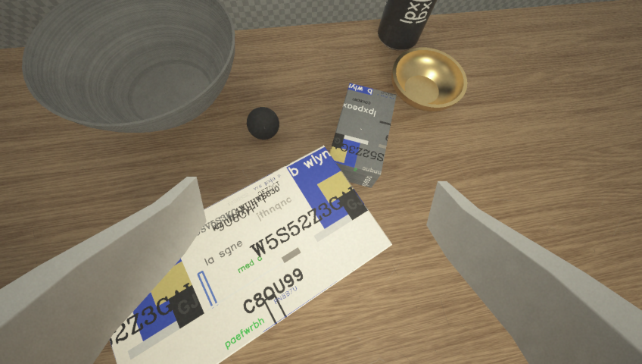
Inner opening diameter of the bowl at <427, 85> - 3.0 inches
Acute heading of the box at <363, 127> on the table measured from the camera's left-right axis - 75°
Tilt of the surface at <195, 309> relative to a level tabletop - 0°
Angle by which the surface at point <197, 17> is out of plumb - 30°
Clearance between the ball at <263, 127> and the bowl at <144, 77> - 1.2 inches
